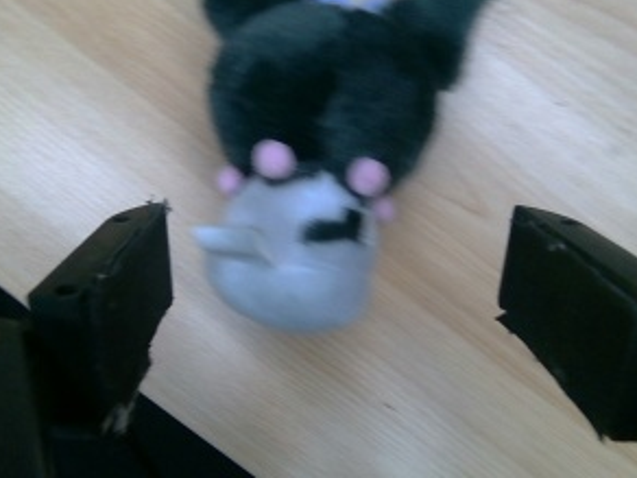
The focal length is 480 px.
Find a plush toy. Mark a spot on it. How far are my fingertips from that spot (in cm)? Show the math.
Where the fingertips would meet: at (333, 252), depth: about 11.2 cm
Plush toy: at (332, 70), depth: about 13.2 cm
Forward = object depth - fingertip depth = 13.2 - 11.2 = 2.0 cm
Right of the fingertips: about 0.2 cm
Down from the fingertips: about -4.9 cm
Total distance = sqrt(forward^2 + right^2 + down^2) = sqrt(2.0^2 + 0.2^2 + (-4.9)^2) = 5.3 cm
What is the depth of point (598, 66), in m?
0.172
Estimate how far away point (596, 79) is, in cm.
17.2
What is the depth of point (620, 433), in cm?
7.2
